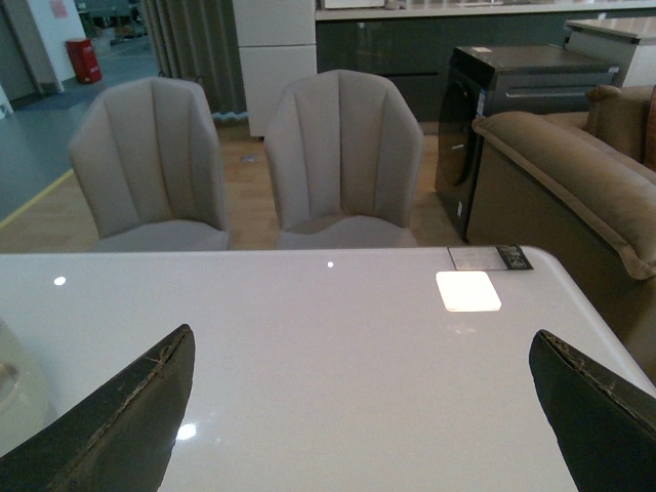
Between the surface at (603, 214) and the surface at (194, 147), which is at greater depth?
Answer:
surface at (194, 147)
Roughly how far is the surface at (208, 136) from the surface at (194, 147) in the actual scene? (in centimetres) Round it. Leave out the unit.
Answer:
6
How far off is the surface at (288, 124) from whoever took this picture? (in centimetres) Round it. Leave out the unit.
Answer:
114
